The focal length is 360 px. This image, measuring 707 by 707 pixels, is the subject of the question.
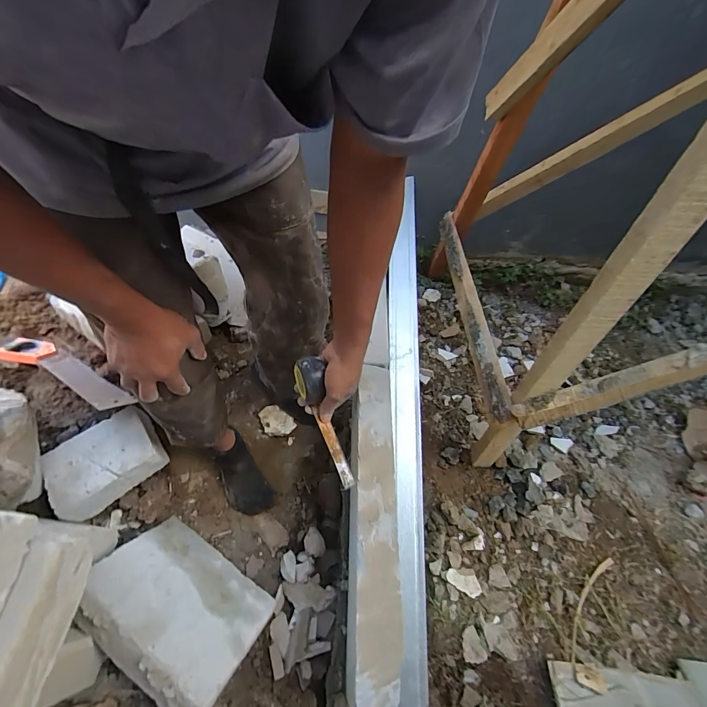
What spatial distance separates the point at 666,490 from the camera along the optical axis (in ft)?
3.027

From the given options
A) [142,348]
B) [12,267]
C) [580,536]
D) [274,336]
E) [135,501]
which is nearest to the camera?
[12,267]

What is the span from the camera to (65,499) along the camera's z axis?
697 mm

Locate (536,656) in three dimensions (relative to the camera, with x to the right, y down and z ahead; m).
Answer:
(0.366, 0.605, 0.712)

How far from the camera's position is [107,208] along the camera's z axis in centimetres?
39.5

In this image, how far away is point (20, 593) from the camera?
0.367m

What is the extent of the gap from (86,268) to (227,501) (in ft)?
2.089

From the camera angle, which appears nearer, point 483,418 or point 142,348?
point 142,348

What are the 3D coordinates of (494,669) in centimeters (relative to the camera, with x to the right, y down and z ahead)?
(27.5, 61.6, 69.4)

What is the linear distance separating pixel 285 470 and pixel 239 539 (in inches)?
7.17

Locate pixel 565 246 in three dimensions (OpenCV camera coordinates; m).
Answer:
(0.729, -0.368, 1.228)

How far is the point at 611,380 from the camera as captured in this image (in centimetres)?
62.7

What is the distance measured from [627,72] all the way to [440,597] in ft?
4.093

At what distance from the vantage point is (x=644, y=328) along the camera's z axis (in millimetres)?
1283

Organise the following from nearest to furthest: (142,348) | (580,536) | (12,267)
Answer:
(12,267), (142,348), (580,536)

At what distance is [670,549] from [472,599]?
1.659ft

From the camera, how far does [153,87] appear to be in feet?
0.785

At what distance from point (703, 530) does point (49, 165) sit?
141.9 cm

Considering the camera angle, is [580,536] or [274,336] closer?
[274,336]

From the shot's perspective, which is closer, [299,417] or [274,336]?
[274,336]

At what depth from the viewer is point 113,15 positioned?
7.57 inches

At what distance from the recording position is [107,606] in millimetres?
565

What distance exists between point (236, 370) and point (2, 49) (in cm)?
87.8
